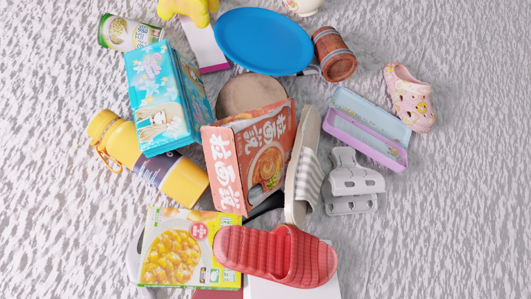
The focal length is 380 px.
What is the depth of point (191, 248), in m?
0.64
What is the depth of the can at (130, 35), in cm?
76.7
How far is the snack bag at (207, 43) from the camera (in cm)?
84.1
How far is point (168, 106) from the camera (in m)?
0.66
